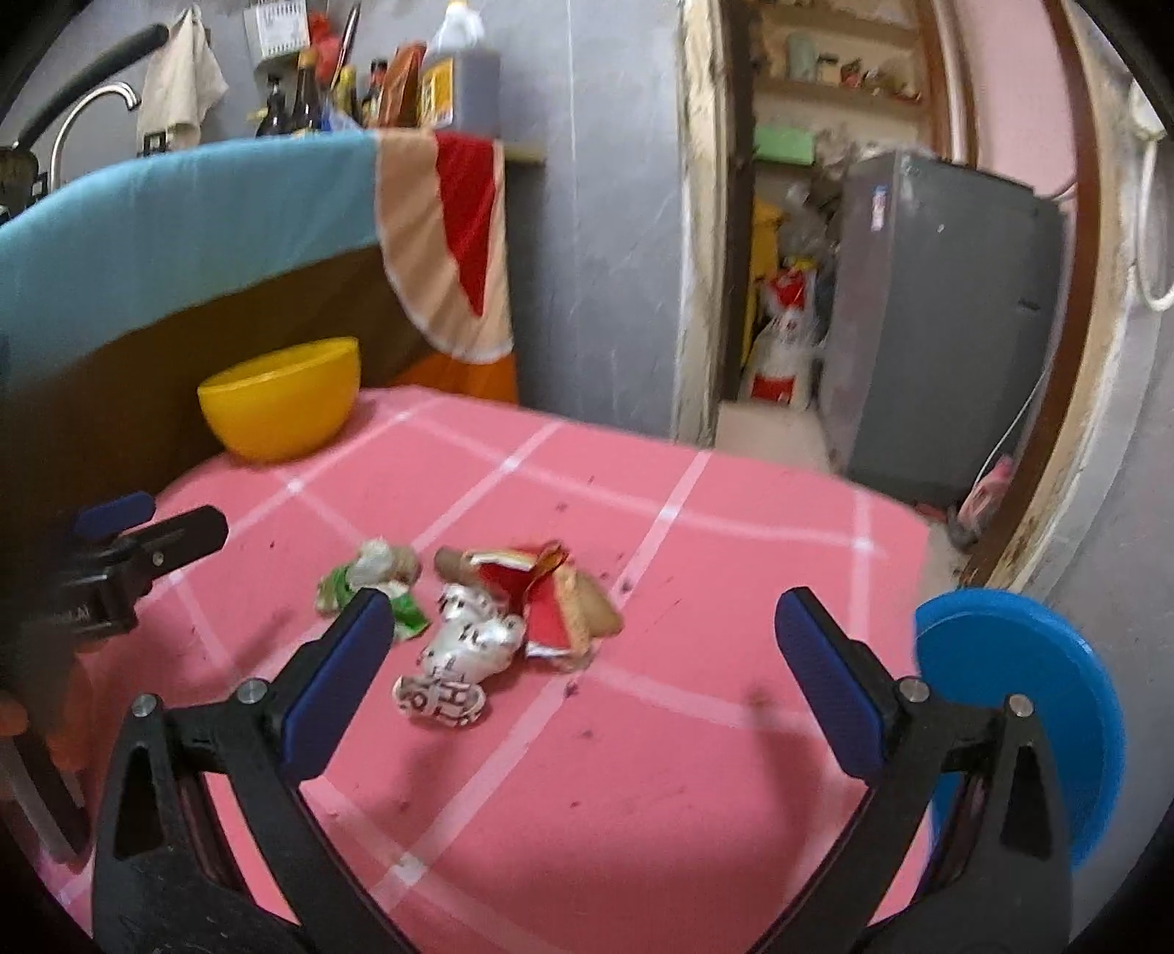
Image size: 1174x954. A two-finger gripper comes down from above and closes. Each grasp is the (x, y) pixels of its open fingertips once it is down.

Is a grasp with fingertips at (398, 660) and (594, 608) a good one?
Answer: No

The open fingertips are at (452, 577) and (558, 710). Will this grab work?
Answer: Yes

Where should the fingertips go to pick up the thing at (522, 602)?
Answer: [[474, 585], [551, 696]]

